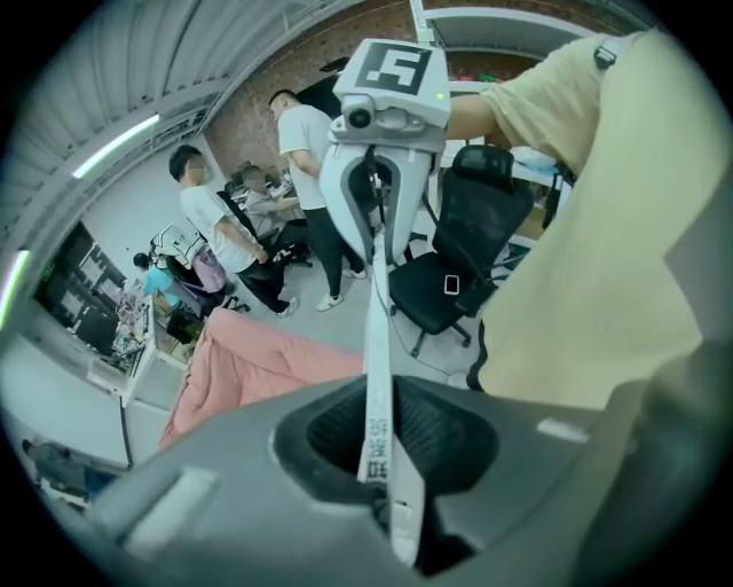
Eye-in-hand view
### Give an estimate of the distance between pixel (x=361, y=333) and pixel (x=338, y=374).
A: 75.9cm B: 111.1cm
A

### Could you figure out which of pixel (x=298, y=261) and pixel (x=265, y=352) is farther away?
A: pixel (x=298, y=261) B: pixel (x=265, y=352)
A

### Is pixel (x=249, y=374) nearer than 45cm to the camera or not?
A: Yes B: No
B

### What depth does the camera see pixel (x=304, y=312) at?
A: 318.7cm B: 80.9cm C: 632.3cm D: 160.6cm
D

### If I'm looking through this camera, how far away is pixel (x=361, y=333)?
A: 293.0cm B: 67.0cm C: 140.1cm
C

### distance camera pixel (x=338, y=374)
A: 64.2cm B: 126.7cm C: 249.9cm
A

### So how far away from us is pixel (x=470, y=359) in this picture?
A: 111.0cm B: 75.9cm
A

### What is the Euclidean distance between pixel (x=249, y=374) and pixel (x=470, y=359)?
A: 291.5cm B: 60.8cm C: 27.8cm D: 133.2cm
D

